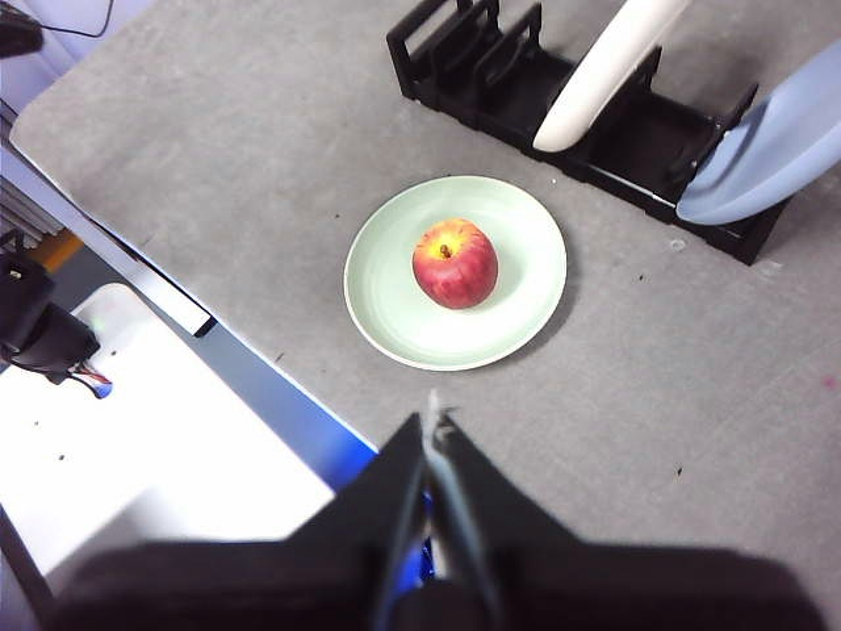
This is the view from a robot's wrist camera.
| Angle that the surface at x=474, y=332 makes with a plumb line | 78 degrees |
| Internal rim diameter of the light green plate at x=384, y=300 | 18.8 centimetres |
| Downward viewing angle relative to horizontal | 62 degrees |
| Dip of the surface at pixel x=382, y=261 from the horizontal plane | 16 degrees |
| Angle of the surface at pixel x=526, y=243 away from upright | 64 degrees |
